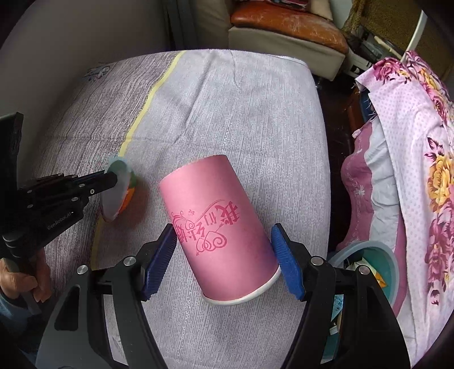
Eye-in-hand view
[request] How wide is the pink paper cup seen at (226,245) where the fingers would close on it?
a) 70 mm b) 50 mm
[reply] b) 50 mm
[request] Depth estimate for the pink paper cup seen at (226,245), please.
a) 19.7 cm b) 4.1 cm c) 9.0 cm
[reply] c) 9.0 cm
